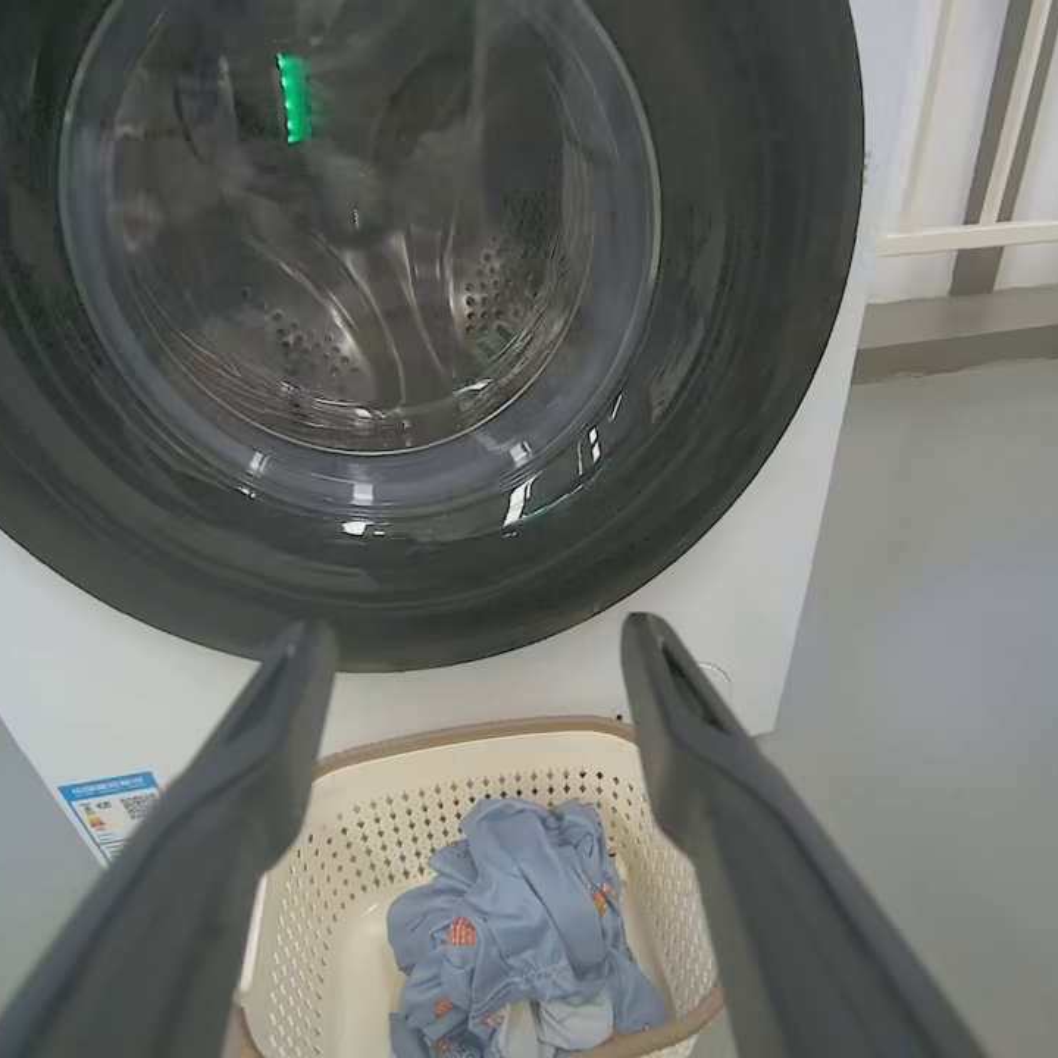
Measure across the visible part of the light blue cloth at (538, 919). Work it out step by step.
Actual span ~ 14.2 cm
Opposite edges: (389, 940), (619, 908)
Apparent span = sqrt((619 - 389)**2 + (940 - 908)**2) = 232 px
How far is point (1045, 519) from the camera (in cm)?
91.9
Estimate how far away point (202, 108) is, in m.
0.335
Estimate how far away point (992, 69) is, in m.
1.252
